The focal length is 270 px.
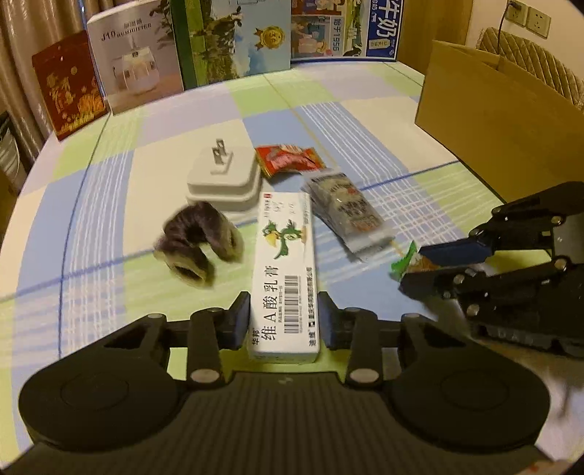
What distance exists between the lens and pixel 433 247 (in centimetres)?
17.5

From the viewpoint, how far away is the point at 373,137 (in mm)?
307

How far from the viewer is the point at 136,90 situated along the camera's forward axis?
1.172 feet

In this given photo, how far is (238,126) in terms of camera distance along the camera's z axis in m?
0.321

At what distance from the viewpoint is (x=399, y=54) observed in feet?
2.045

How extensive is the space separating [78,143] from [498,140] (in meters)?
0.573

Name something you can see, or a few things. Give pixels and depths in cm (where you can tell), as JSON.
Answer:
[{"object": "cardboard box", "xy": [485, 110], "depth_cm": 21.7}, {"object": "clear snack packet", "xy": [346, 214]}, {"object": "white plug adapter", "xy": [222, 175], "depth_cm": 21.9}, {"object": "dark scrunchie", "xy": [198, 243]}, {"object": "red snack packet", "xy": [288, 159], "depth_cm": 24.6}, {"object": "checked bench", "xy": [109, 205], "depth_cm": 24.1}]

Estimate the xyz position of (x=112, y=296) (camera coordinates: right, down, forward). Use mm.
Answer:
(-137, 51, 181)

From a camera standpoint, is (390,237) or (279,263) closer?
(279,263)

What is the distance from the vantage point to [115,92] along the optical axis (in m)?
0.339

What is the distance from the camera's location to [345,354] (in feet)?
0.510

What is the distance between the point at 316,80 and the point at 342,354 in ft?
1.397

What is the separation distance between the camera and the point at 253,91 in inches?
15.32

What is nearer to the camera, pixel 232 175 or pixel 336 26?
pixel 232 175

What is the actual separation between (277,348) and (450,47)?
0.344 m

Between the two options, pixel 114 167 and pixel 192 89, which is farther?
pixel 192 89

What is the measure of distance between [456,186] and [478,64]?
0.144m

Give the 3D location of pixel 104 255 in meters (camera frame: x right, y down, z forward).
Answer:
(-0.161, 0.021, 0.204)
